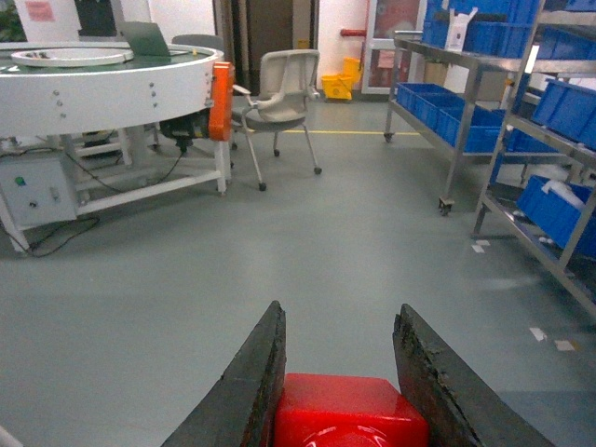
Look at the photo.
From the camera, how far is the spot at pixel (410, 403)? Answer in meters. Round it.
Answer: 0.1 meters
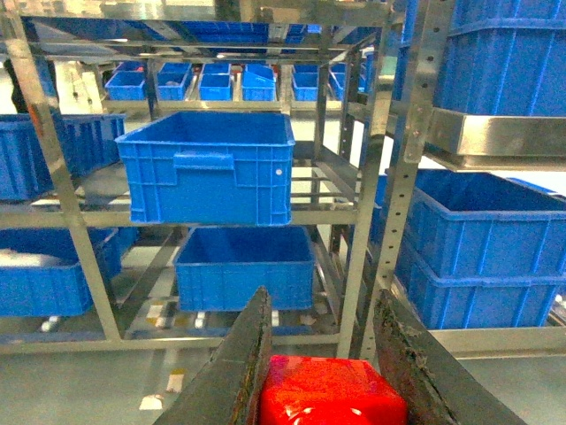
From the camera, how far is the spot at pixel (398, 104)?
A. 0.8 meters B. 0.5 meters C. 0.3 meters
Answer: A
